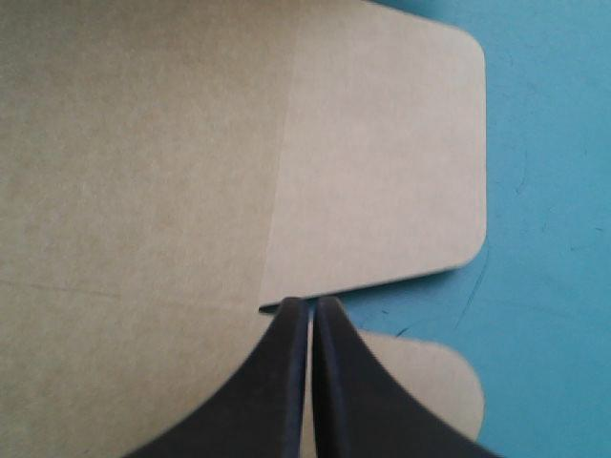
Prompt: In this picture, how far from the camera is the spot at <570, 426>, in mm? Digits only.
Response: 201

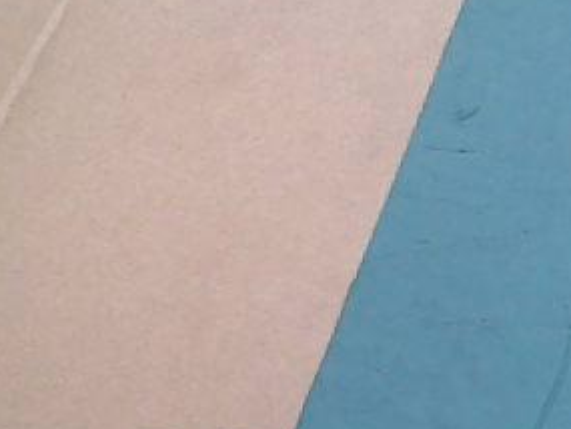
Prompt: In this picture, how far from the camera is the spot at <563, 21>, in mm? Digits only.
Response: 276

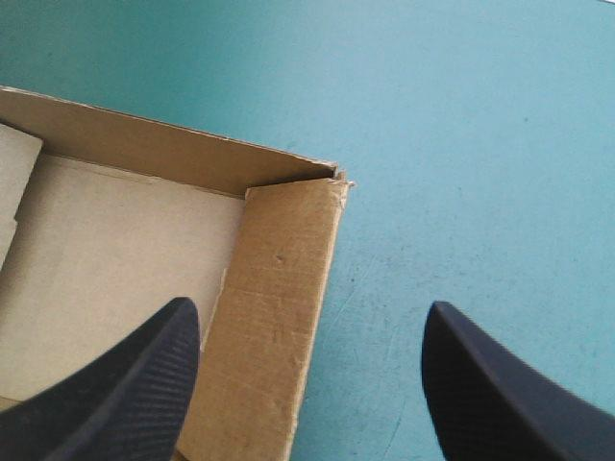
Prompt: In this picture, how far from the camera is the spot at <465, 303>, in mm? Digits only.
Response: 369

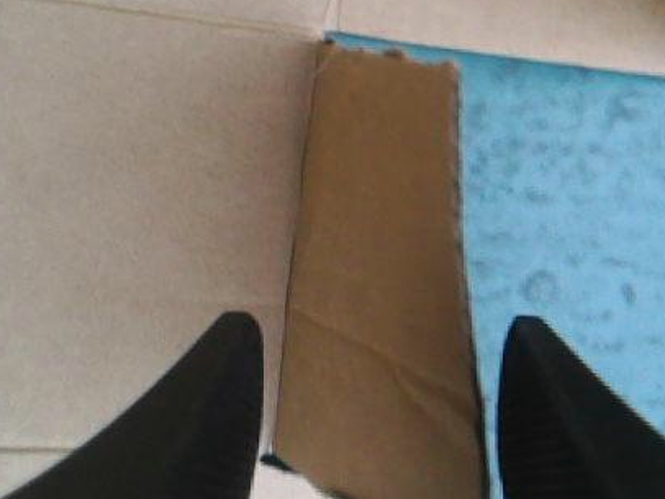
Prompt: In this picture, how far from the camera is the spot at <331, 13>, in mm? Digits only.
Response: 183

